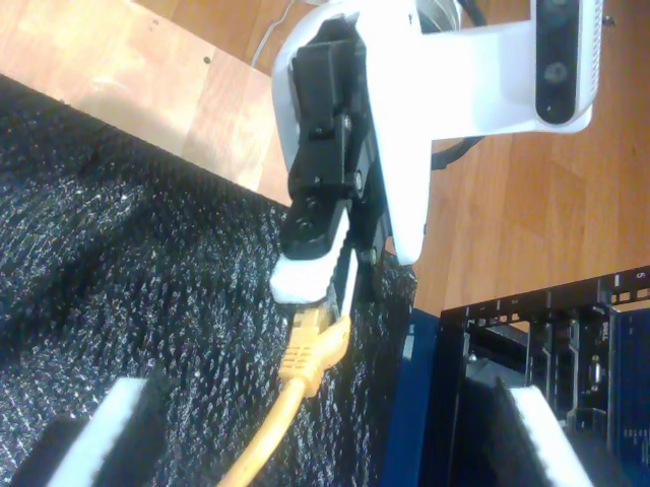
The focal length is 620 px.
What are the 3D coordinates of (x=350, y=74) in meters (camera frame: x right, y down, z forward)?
(0.007, -0.061, 0.225)

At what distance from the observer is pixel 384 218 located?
26.9cm

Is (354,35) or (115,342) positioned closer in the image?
(354,35)

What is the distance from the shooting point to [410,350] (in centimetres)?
67.2

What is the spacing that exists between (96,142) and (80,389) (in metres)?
0.186

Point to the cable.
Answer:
[311,350]

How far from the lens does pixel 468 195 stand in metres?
2.141

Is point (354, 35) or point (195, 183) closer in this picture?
point (354, 35)

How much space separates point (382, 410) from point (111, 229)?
0.968ft

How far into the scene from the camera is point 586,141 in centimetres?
258.9

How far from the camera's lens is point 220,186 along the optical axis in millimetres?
535

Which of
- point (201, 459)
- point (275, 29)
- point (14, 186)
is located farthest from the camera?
point (275, 29)

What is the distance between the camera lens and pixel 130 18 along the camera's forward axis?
2.104 ft

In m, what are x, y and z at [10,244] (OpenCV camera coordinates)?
(-0.225, 0.002, 0.435)

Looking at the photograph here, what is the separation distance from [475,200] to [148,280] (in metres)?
1.799

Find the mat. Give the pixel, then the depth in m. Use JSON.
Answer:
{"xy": [132, 264], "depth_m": 0.478}

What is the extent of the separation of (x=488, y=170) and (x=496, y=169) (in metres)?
0.045

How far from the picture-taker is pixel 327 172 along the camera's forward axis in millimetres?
220

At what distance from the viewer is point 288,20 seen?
194.8 cm
